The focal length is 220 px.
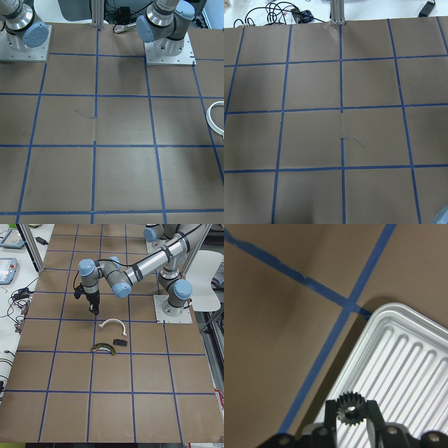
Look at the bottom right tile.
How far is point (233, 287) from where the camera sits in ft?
0.694

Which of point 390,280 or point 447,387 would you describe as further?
point 447,387

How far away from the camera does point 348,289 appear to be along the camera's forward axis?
226 mm

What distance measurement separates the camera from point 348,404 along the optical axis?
0.485ft

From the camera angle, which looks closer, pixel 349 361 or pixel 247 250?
pixel 247 250

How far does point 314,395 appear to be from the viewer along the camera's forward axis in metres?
0.245

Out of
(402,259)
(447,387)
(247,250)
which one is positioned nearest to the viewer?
(247,250)

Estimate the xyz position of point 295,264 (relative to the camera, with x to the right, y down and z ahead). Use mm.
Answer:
(-40, -71, 214)

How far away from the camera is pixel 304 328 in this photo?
0.229 metres

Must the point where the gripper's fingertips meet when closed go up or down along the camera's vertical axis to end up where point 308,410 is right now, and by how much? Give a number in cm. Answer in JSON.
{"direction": "down", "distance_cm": 2.7}

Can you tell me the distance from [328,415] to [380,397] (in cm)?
13.8

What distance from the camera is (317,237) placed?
211 mm

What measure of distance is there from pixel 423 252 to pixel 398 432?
190 millimetres

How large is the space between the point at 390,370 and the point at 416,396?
0.158ft

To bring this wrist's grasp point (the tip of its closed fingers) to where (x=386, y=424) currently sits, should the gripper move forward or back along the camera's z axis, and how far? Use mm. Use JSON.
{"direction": "back", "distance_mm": 44}

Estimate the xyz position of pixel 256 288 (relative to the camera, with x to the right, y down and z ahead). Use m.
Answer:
(-0.079, -0.047, 0.214)

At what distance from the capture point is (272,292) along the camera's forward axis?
21.7 centimetres

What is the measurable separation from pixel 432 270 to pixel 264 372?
210mm

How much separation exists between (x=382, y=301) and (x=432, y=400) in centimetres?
13.6

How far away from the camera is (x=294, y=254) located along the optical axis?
212mm

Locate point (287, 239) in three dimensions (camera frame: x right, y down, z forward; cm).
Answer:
(-4.7, -9.3, 20.8)

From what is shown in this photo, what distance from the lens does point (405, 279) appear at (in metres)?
0.231

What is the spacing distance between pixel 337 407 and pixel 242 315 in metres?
0.138

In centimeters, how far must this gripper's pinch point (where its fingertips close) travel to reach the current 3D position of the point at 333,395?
8.8

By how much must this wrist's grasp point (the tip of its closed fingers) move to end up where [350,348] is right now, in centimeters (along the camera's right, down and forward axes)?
(0.5, -4.4, 7.9)

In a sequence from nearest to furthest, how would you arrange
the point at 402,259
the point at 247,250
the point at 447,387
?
the point at 247,250
the point at 402,259
the point at 447,387
